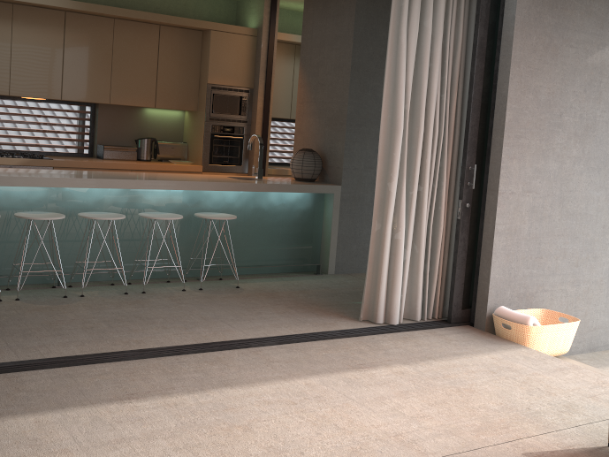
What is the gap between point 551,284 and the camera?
6415mm

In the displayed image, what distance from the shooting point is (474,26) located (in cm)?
605

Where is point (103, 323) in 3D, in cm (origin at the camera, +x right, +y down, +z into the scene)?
(-138, 66, 551)

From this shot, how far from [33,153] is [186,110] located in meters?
1.91

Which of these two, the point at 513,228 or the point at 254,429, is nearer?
the point at 254,429

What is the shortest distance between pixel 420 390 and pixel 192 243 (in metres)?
3.24

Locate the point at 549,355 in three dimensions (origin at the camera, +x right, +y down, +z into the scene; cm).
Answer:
(174, 91, 552)

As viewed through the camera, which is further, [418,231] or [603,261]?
[603,261]

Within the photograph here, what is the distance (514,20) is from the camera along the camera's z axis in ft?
18.9

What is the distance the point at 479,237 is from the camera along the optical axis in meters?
6.15

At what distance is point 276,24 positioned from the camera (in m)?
9.27

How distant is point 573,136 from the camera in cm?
629

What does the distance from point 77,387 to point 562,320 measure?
4086 mm

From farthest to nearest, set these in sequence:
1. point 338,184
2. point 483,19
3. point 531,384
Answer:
point 338,184, point 483,19, point 531,384

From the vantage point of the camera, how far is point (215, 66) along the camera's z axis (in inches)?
358

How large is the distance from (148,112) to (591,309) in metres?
5.54

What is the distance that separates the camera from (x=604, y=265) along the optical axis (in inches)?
265

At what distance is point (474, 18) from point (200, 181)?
2.75 meters

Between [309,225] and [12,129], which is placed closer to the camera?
[309,225]

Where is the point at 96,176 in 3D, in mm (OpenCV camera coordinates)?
(-1767, -448, 6746)

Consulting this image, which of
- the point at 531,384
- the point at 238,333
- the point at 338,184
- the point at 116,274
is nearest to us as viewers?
the point at 531,384

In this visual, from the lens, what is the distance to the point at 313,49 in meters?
8.23

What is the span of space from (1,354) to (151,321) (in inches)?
46.1
